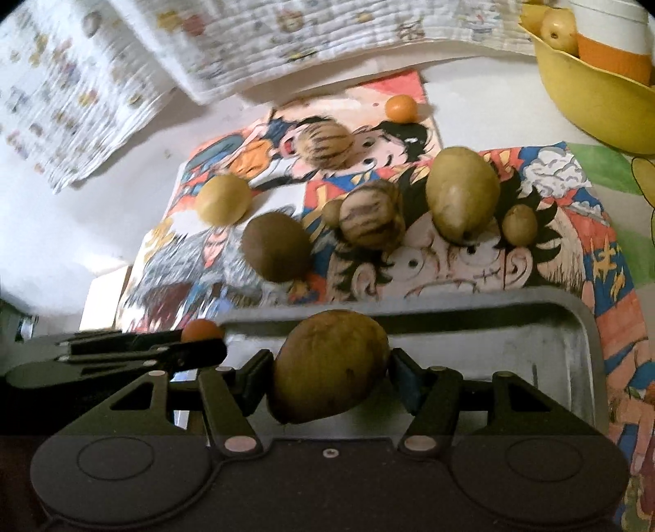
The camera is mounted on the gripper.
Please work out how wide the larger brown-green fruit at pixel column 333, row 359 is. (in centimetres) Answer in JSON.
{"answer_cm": 5.0}

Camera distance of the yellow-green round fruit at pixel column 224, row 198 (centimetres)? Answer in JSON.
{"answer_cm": 28.5}

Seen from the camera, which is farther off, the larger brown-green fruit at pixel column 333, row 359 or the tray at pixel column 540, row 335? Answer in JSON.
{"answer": "tray"}

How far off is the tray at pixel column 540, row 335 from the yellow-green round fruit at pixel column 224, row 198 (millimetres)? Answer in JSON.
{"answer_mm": 292}

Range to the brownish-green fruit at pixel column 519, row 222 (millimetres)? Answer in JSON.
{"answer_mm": 175}

